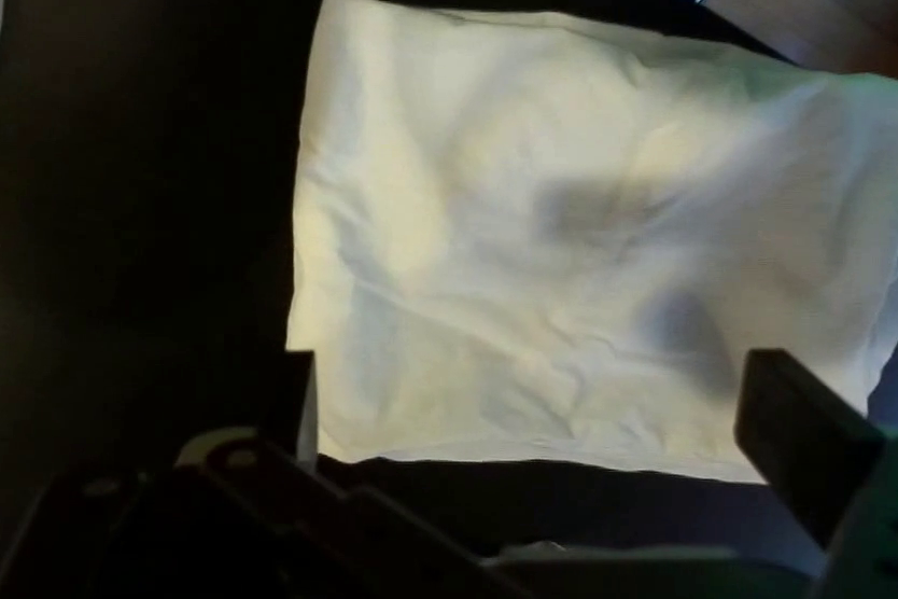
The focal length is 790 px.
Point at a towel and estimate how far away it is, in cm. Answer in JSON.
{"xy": [604, 242], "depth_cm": 44.0}
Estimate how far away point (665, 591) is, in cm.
8.9
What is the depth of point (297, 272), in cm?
43.7
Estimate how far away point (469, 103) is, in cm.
40.4
